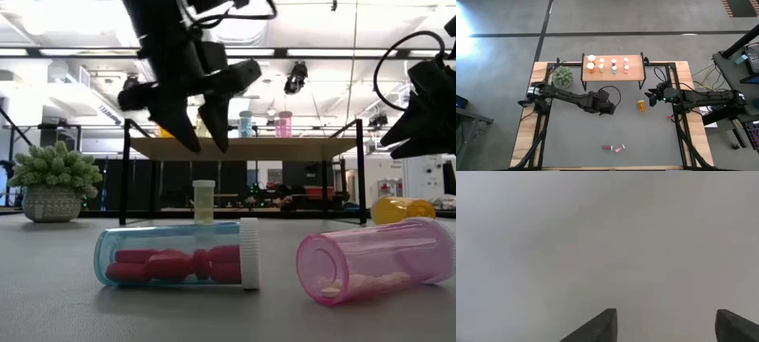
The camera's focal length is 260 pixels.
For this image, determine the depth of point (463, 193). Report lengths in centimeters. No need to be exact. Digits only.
29
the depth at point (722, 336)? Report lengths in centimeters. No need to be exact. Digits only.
9
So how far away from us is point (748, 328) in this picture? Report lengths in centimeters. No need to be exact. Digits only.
8
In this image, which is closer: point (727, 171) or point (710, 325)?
point (710, 325)
